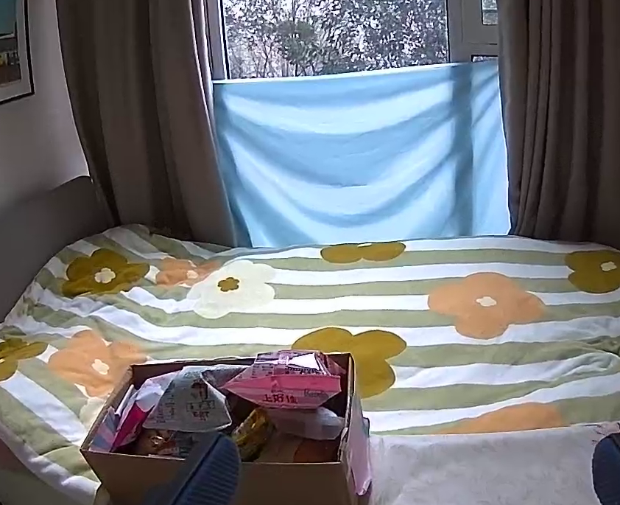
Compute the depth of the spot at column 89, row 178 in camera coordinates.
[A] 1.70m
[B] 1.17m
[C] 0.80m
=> [A]
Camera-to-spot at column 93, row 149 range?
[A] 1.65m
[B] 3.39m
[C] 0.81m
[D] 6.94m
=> [A]
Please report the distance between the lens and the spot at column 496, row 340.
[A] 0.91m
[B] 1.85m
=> [A]
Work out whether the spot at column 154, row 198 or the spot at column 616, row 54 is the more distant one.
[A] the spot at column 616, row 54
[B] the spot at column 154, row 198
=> [B]
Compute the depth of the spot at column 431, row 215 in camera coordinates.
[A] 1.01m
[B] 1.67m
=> [B]
